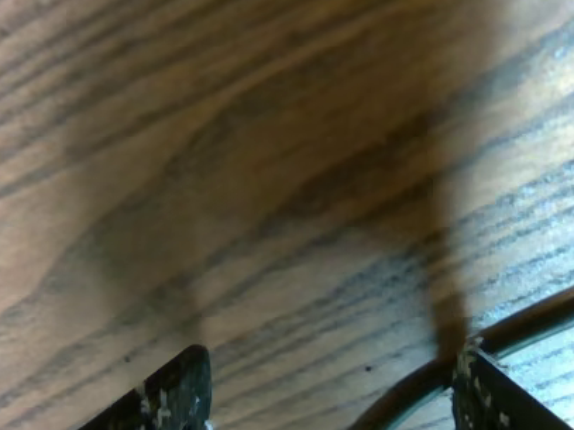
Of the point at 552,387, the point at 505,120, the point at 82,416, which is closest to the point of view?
the point at 505,120

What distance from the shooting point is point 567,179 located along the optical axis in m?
0.07

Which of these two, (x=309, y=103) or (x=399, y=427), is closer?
(x=309, y=103)

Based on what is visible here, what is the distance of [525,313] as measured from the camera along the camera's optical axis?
0.09 m

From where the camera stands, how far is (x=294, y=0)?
2.79 inches

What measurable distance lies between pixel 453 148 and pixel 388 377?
0.06 metres

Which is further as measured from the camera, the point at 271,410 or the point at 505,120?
the point at 271,410

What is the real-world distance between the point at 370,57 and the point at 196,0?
0.094 ft

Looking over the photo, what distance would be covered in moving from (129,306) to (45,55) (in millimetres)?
53

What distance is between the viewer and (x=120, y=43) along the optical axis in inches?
3.11

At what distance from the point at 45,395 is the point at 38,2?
0.10 meters

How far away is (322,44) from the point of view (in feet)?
0.24

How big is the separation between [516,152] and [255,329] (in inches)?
2.53

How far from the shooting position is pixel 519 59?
0.07 metres

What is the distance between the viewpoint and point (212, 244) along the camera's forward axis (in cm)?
9.4

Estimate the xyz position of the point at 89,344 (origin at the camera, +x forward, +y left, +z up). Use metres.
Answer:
(0.113, 0.046, -0.030)

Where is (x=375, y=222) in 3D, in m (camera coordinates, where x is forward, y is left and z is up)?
(0.085, -0.017, -0.001)

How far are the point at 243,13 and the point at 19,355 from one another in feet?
0.33

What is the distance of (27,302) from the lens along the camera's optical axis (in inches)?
4.34

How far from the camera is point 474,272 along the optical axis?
8.6 centimetres

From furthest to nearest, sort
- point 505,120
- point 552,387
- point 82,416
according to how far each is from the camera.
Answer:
point 82,416
point 552,387
point 505,120

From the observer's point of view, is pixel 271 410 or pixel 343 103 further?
pixel 271 410

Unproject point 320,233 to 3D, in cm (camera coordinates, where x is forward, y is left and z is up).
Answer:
(8.8, -0.7, -0.4)
